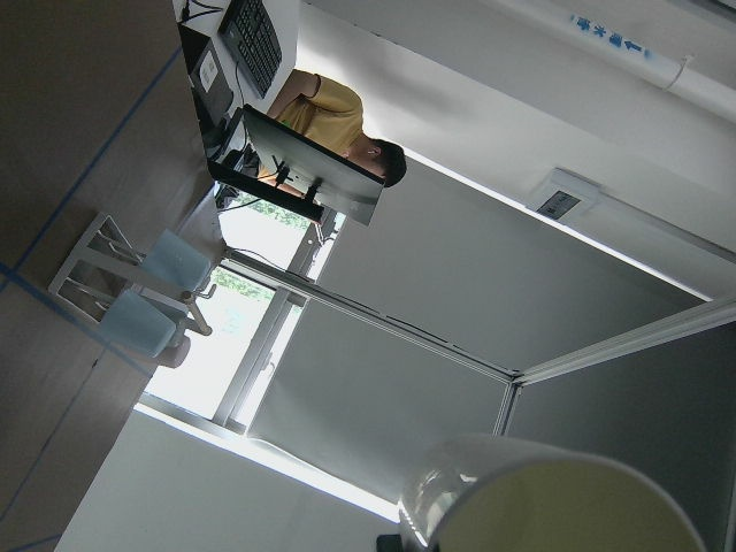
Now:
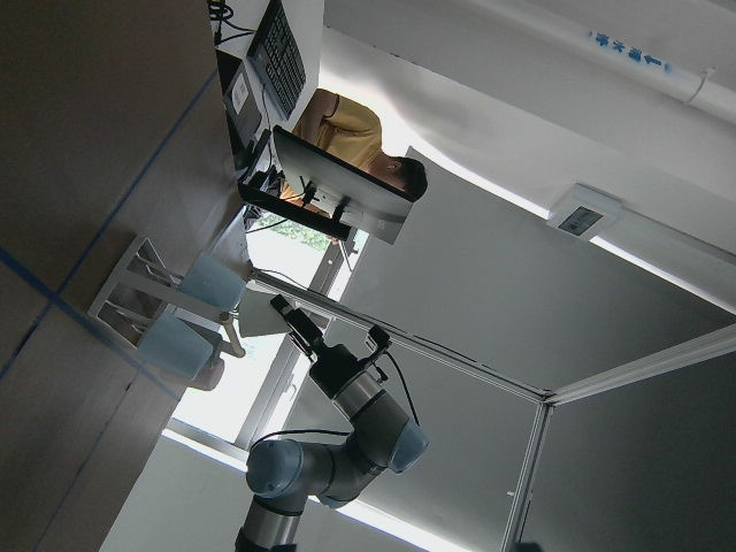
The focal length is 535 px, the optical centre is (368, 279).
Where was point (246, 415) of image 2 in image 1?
[224, 392]
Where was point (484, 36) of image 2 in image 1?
[466, 17]
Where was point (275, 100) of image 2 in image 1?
[249, 78]
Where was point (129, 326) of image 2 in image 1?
[93, 303]
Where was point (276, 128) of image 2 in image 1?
[246, 108]
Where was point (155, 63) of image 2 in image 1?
[113, 41]
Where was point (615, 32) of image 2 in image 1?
[597, 17]
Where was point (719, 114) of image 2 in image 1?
[696, 102]
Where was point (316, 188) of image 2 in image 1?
[289, 168]
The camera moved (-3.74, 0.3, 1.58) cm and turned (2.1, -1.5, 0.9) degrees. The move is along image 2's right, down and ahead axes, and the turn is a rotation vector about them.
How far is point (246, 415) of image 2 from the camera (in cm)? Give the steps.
Same point in image 1: (224, 392)
Lens distortion: small
Without the rotation = (224, 392) rotated by (-2.1, 1.5, -0.9) degrees = (240, 414)
Parallax in x = 240 - 246 = -6 px, too small to triangulate
Depth: about 268.5 cm
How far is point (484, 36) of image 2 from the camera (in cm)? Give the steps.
Same point in image 1: (466, 17)
Lens distortion: small
Without the rotation = (466, 17) rotated by (-2.1, 1.5, -0.9) degrees = (475, 38)
Parallax in x = 475 - 484 = -9 px, too small to triangulate
Depth: about 233.7 cm
